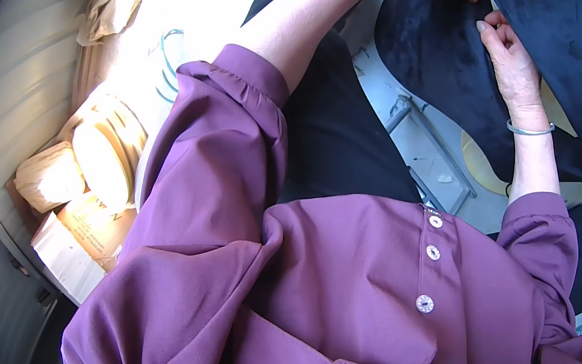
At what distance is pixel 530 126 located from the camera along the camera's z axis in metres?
0.202

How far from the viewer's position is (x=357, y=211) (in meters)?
0.204

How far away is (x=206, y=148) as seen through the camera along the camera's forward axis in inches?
7.51

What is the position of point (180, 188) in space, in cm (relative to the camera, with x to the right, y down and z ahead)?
(-7.6, 0.3, 16.9)

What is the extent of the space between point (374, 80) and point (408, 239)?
21.23 inches

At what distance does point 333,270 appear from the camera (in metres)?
0.181

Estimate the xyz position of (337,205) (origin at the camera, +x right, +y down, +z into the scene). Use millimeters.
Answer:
(39, 19, 217)

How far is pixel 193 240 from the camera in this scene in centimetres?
14.2

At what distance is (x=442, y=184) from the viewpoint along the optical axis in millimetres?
669

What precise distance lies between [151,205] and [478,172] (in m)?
0.750

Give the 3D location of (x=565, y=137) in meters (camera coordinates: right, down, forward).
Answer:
(0.386, -0.082, 0.224)

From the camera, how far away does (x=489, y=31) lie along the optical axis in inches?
8.50

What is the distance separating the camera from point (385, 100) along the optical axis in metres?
0.612

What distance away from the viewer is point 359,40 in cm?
55.8
